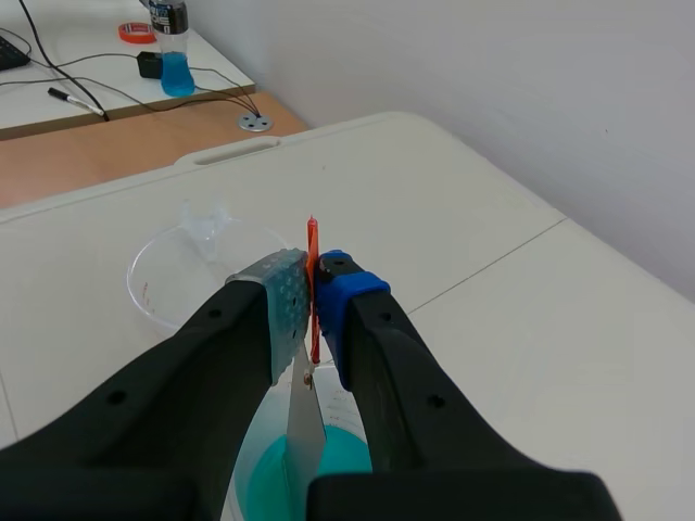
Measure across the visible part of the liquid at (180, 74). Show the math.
True size ≈ 5.9 cm
Edge pixels: (162, 74), (190, 74)
Size in pixels = 190 - 162 = 28 px
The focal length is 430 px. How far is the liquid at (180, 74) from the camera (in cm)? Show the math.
Depth = focal length × true size / size in pixels = 430 × 5.9 / 28 = 90.6 cm
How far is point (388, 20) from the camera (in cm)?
67.4
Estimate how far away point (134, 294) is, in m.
0.33
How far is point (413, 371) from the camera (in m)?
0.07
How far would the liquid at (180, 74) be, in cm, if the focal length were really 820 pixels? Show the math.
Depth = focal length × true size / size in pixels = 820 × 5.9 / 28 = 172.8 cm
